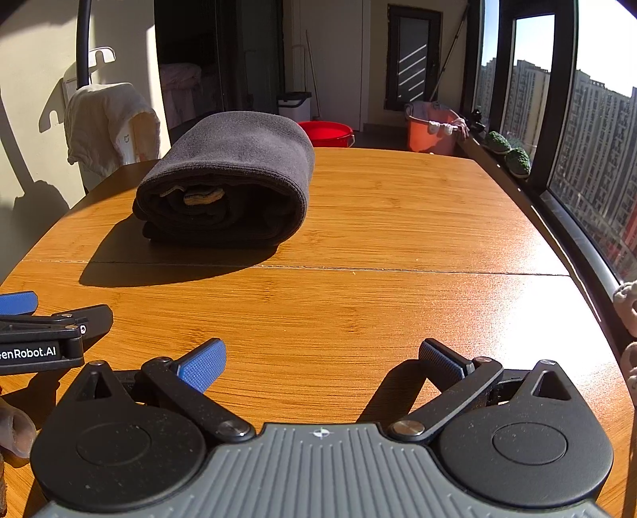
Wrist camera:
The depth of pixel [442, 44] is 1.734 m.
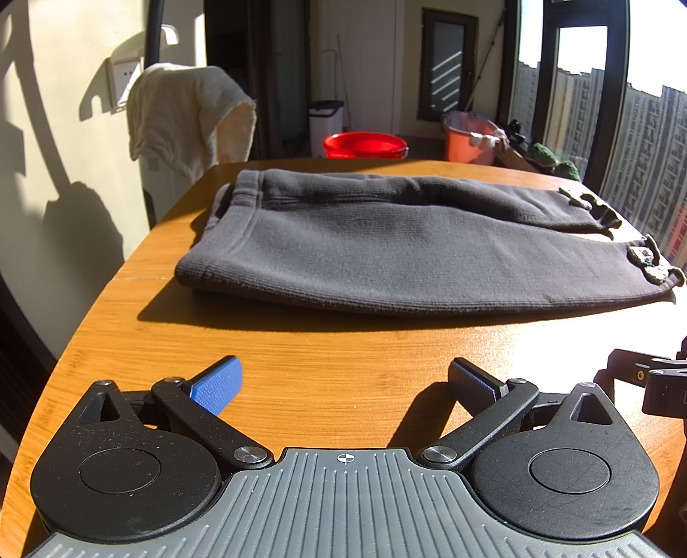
The depth of pixel [297, 223] is 0.256 m.
